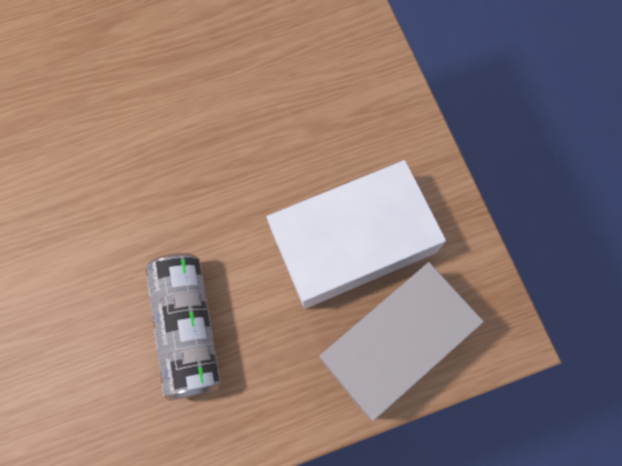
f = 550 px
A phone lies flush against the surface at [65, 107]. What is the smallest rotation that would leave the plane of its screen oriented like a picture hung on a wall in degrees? 90
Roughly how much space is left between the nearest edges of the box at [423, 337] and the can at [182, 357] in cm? 9.7
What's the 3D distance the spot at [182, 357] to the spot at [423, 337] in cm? 21.9
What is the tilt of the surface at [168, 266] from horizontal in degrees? 3
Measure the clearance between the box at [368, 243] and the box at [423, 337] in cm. 1.3
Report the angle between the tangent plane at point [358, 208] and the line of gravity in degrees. 90
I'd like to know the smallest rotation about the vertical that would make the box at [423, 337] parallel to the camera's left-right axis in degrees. 40
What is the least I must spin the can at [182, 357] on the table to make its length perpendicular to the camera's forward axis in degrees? 78
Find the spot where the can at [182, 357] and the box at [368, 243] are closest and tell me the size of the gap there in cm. 7.8
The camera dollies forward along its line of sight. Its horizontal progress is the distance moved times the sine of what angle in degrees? 16
